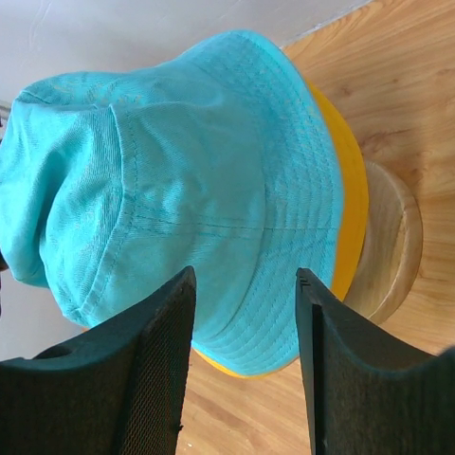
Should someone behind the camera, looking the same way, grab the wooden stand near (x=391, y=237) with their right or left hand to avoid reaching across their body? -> right
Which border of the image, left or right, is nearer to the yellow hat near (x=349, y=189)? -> right
